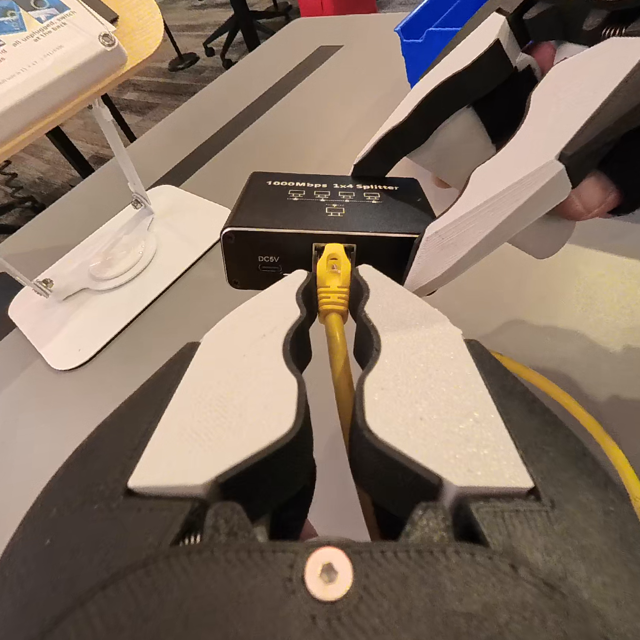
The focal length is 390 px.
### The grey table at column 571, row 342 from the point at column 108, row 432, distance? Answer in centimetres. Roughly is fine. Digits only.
27

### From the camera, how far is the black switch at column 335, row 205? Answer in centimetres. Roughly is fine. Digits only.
16

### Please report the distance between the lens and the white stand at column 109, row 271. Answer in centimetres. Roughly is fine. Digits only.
41

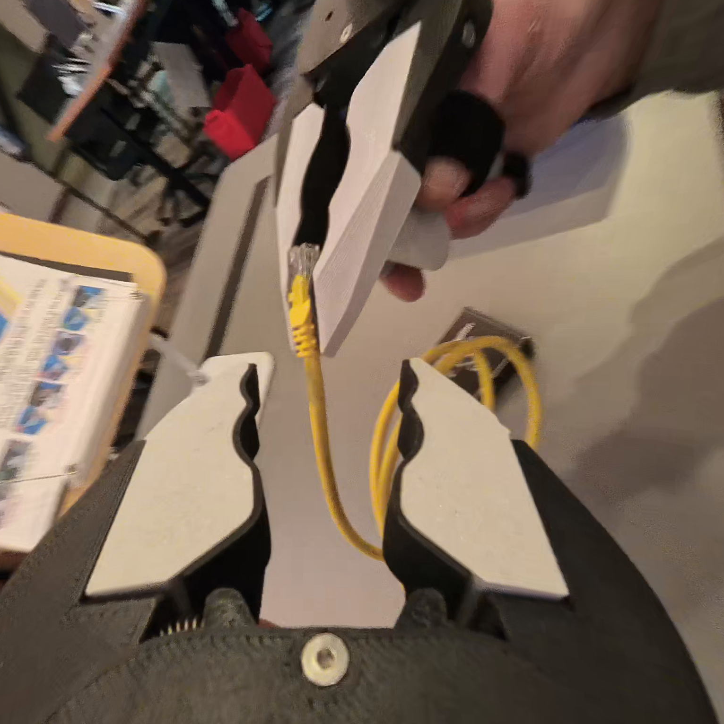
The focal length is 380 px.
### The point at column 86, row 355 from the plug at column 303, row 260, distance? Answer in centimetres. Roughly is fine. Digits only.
36

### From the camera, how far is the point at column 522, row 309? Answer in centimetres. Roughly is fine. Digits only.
35

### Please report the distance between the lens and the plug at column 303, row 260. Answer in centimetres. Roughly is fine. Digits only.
14

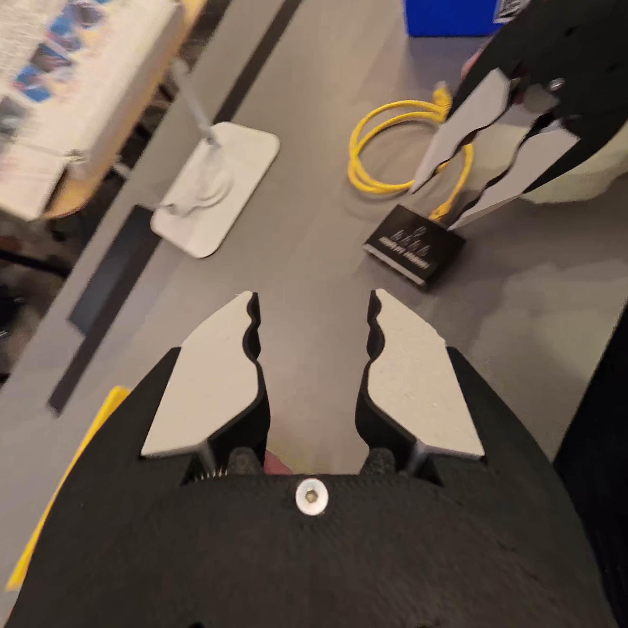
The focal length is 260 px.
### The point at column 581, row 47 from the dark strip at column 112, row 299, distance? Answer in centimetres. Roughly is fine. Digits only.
60

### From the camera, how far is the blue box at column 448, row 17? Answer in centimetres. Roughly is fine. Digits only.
33

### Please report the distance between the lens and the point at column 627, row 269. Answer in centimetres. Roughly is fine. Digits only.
24

